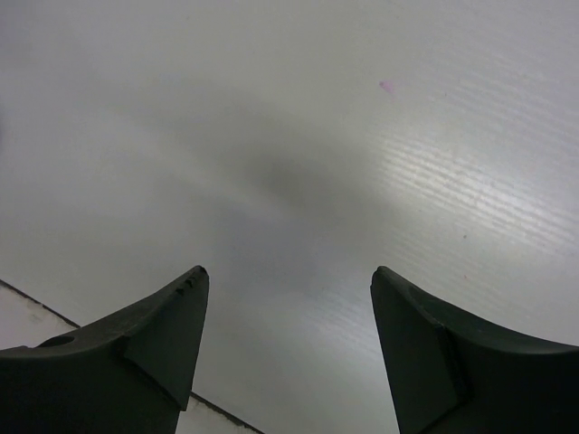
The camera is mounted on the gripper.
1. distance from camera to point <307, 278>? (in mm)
246 millimeters
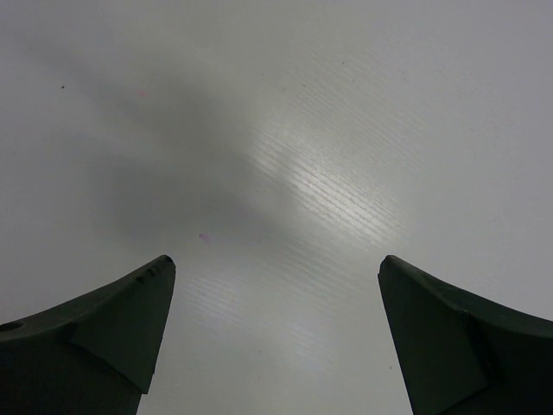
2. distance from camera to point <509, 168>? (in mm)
277 millimeters
